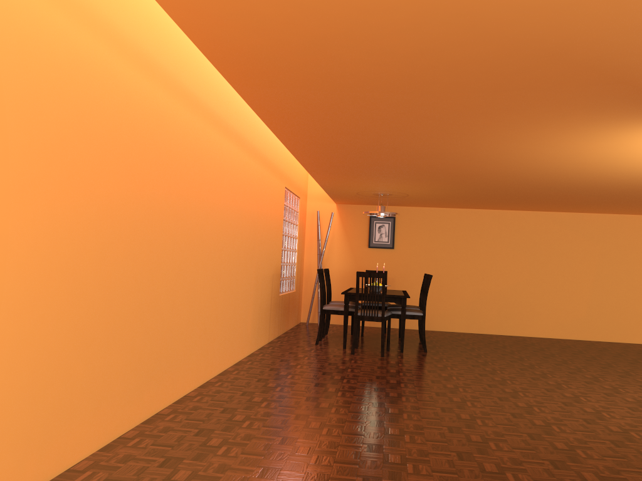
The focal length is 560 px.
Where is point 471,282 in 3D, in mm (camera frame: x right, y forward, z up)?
(2081, 7675, -576)

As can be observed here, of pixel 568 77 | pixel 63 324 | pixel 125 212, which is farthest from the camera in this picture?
pixel 125 212

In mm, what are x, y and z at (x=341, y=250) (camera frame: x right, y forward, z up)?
(290, 7919, -138)

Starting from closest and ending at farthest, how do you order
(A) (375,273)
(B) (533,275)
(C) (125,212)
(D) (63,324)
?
(D) (63,324) → (C) (125,212) → (A) (375,273) → (B) (533,275)

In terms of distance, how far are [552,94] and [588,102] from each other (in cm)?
24

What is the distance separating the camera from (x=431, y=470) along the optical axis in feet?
7.84

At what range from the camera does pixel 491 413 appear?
3392mm

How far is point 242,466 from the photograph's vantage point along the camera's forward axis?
2.33 meters

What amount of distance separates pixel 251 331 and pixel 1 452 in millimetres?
3278

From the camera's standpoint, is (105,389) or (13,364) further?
(105,389)

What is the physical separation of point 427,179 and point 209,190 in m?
2.38

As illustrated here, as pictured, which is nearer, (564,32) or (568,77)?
(564,32)

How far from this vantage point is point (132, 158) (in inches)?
104

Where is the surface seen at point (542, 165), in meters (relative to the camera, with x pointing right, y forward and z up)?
(1.72, 4.34, 0.59)

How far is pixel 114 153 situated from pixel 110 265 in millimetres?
501

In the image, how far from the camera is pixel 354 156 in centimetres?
436

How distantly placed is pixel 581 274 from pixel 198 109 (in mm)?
6013

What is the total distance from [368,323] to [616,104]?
216 inches

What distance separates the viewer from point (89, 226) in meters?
2.29

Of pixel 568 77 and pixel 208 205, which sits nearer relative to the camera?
pixel 568 77

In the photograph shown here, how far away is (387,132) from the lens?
11.6ft

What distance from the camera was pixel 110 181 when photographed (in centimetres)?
244

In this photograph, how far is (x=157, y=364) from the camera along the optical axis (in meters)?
3.03
